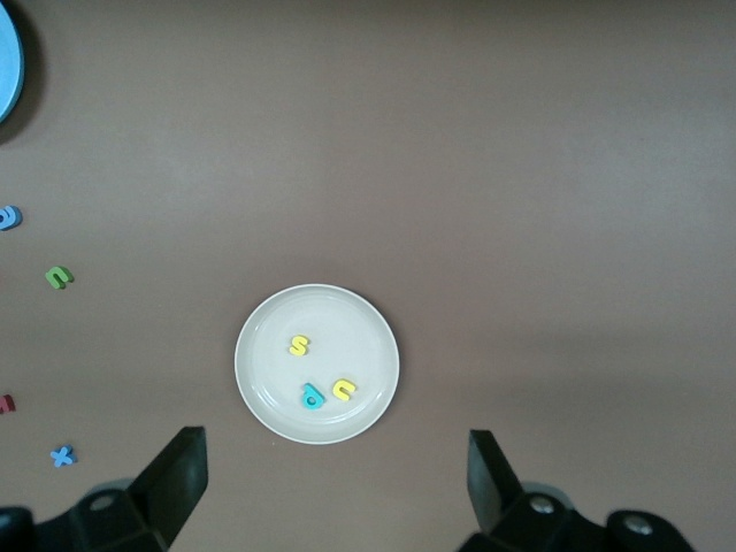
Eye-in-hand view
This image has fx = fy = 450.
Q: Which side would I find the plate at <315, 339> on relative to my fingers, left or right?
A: Left.
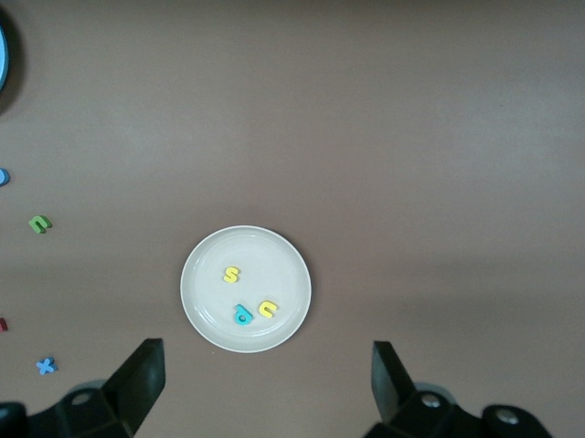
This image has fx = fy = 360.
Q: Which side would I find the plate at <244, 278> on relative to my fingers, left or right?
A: Left.
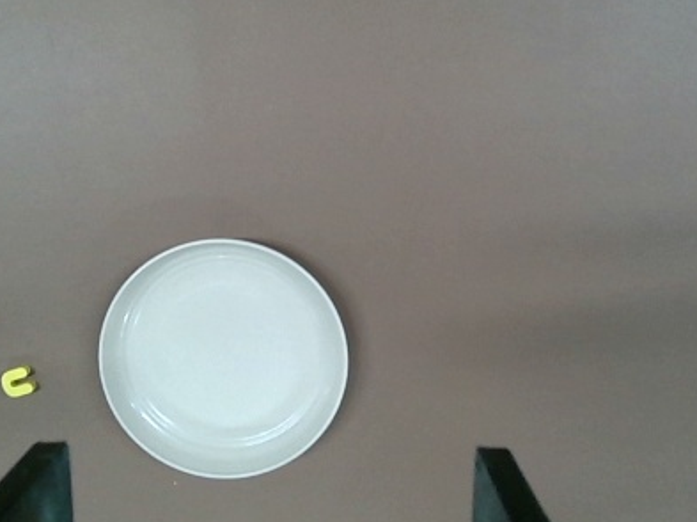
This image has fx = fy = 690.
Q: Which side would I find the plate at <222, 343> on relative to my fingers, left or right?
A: Left.
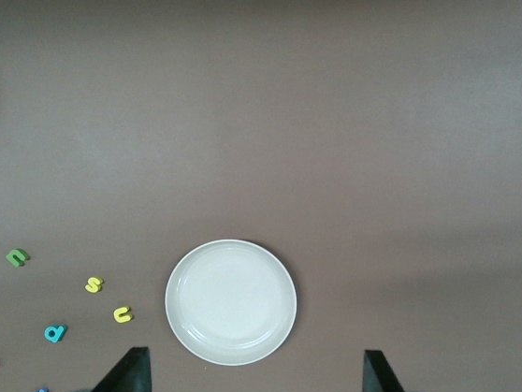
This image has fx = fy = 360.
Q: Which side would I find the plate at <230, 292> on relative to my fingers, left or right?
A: Left.
